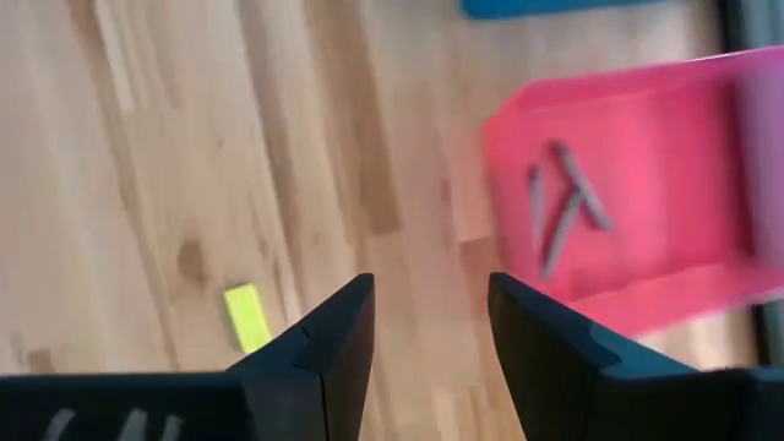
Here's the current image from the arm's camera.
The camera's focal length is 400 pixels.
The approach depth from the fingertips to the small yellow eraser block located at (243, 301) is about 14.7 cm.
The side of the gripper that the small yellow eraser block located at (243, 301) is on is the left.
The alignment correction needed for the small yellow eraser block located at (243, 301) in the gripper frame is 12.1 cm to the left and 9.6 cm down.
